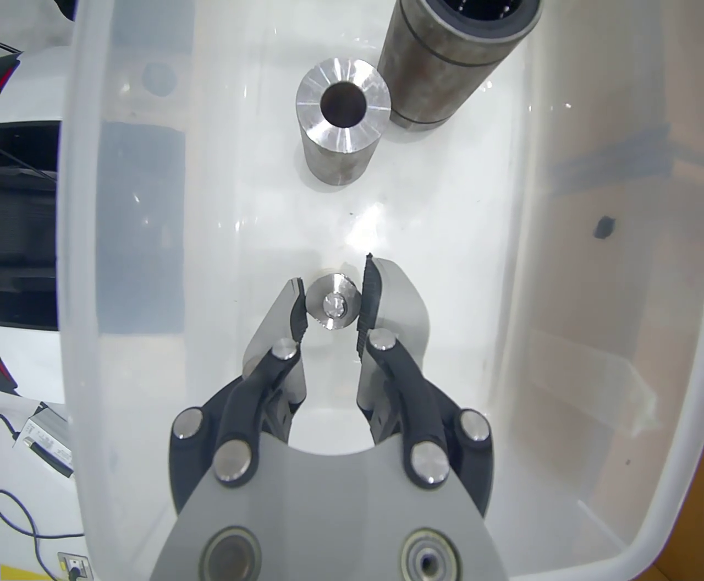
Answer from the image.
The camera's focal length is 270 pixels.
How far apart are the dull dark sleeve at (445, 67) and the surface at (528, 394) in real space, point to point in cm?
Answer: 17
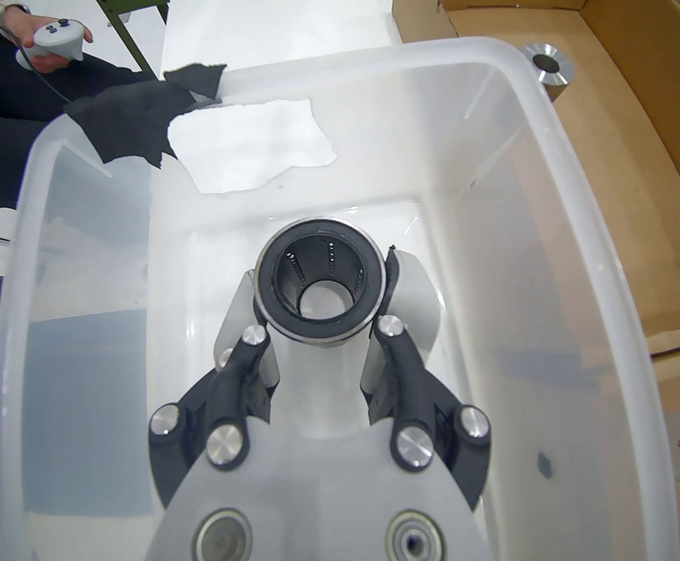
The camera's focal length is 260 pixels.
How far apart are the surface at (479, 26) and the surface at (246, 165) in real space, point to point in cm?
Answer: 27
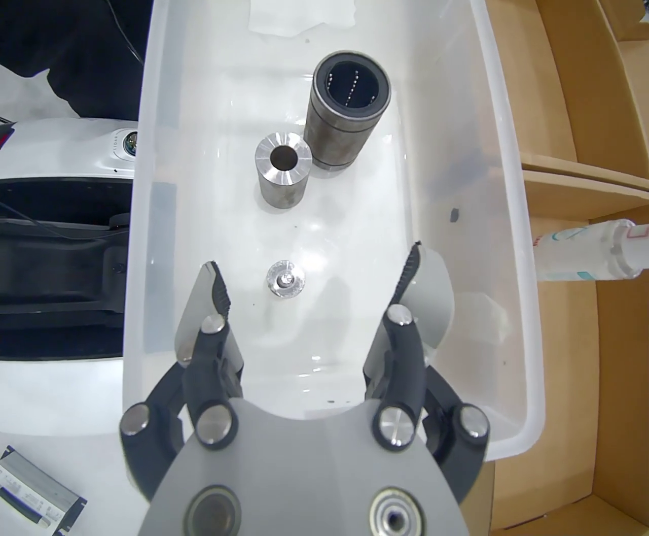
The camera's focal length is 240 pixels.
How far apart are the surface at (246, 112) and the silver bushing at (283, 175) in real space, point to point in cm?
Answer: 10
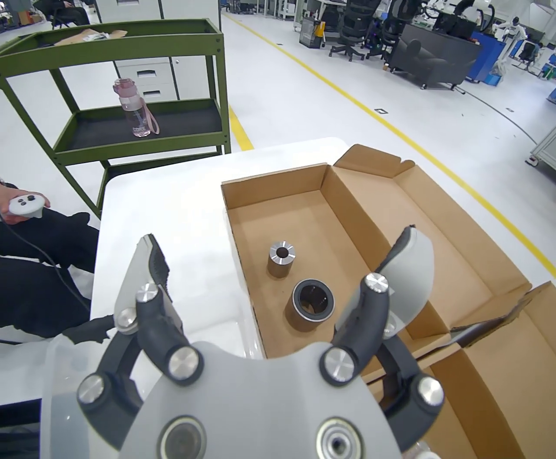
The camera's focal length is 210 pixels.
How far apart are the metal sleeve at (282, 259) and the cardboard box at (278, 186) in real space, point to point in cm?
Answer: 17
